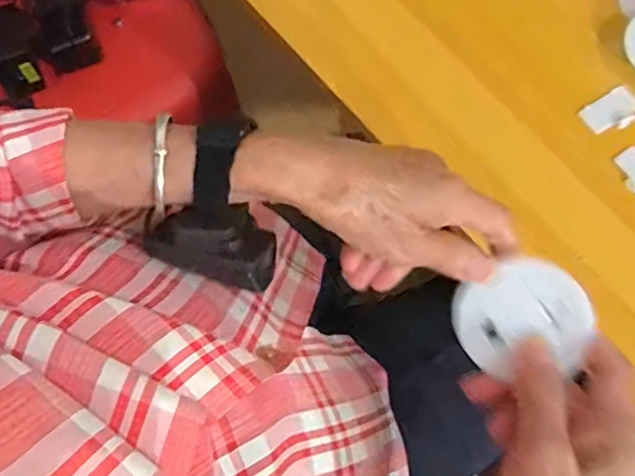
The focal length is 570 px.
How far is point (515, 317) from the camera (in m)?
0.31
